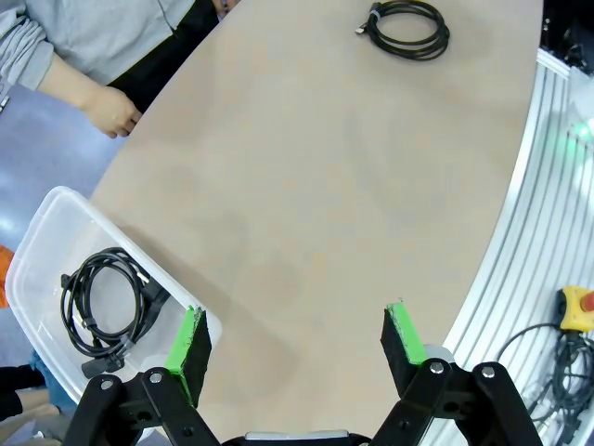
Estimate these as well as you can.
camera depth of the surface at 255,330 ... 432 mm
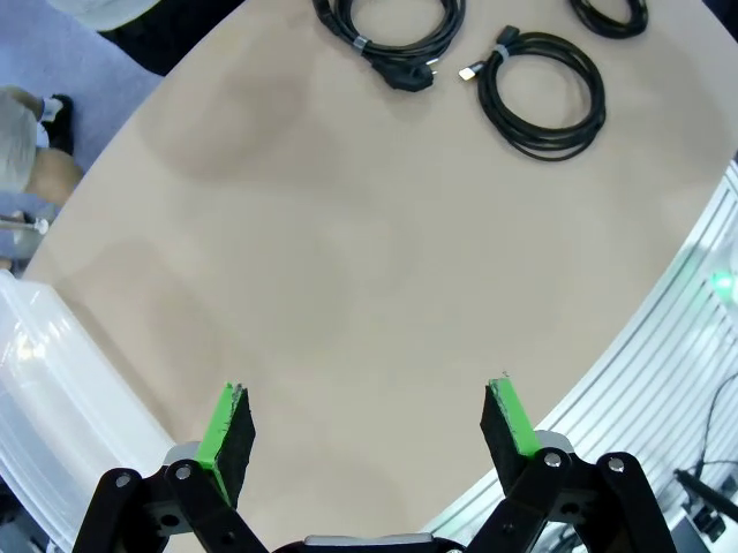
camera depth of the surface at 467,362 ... 425 mm
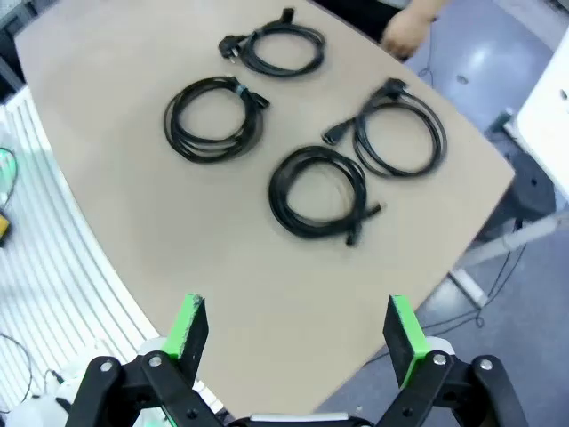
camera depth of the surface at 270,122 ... 477 mm
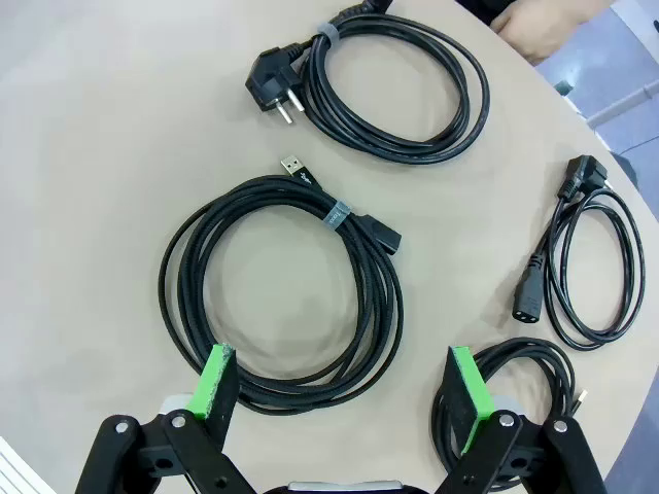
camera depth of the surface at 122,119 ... 239 mm
